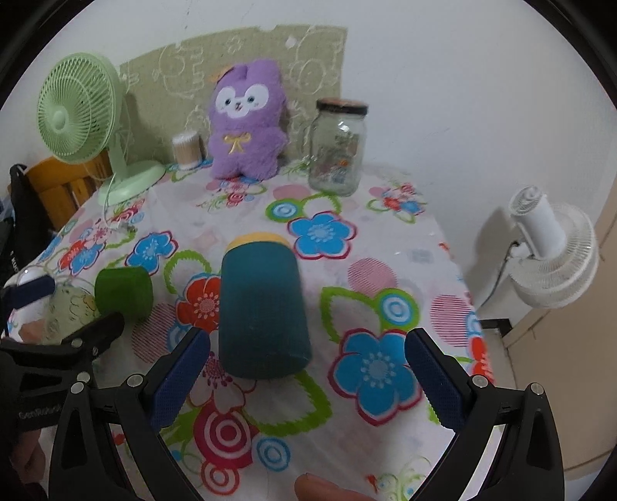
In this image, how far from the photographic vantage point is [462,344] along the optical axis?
7.35 inches

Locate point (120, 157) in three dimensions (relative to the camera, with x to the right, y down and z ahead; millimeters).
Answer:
(-383, -217, 338)

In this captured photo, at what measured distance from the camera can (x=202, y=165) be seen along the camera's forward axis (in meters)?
0.436

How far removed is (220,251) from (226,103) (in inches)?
10.04

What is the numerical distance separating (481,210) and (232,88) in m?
0.636

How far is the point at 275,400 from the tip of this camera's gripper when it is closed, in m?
0.075

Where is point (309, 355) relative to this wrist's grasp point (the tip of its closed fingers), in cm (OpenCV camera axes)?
(0.1, 2.5, 2.0)

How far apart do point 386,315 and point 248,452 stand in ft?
0.552

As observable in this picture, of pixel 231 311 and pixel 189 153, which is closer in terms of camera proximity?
pixel 231 311

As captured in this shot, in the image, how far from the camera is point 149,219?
0.999 feet

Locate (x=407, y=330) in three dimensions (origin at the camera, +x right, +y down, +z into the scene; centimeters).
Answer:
(9.2, 6.3, 20.0)

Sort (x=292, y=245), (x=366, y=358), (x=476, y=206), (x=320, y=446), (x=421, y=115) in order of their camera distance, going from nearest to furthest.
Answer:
(x=320, y=446)
(x=366, y=358)
(x=292, y=245)
(x=421, y=115)
(x=476, y=206)

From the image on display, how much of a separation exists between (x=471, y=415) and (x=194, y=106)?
56.3 cm

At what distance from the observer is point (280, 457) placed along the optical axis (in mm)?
123

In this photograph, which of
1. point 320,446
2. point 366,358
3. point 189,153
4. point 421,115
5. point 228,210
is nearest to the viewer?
point 320,446

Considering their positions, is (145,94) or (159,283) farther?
(145,94)

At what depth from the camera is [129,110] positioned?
0.346 metres

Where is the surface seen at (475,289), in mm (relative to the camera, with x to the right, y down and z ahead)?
(625, 99, 715)

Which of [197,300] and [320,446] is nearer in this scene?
[320,446]

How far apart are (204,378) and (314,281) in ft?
0.453

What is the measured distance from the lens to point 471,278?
2.224 ft

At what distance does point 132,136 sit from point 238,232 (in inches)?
17.40

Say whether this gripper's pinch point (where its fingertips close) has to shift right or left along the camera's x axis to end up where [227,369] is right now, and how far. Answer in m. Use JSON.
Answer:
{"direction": "left", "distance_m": 0.056}

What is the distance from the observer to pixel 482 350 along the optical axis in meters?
0.180

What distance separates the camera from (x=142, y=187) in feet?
1.209

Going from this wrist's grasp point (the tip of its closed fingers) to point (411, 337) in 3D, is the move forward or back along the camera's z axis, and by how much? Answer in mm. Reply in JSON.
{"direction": "back", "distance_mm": 26}

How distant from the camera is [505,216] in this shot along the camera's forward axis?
492 millimetres
